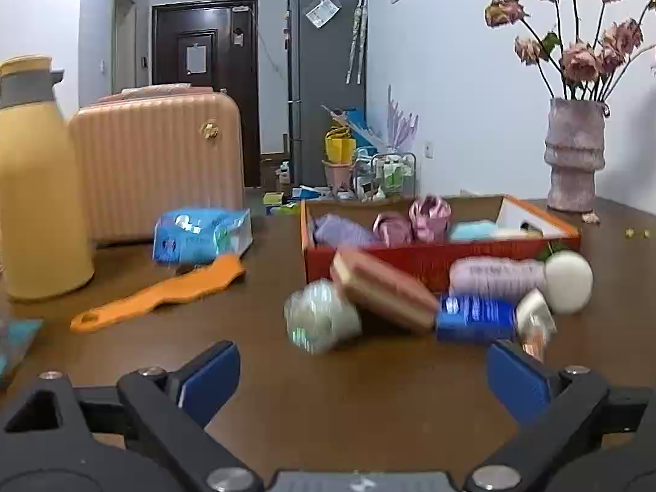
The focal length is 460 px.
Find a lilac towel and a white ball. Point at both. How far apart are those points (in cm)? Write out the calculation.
Lilac towel: pixel (429, 214), depth ≈ 66.2 cm
White ball: pixel (568, 275), depth ≈ 45.5 cm
Gap in the image plane ≈ 14.4 cm
Depth gap = 66.2 - 45.5 = 20.7 cm
Total distance = √(gap in the image plane² + depth gap²) = √(14.4² + 20.7²) = 25.2 cm
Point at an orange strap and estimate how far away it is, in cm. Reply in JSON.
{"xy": [206, 280], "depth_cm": 55.1}
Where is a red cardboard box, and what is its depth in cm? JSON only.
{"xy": [426, 261], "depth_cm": 48.6}
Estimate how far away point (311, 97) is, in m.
3.233
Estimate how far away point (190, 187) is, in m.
0.697
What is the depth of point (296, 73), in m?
3.158
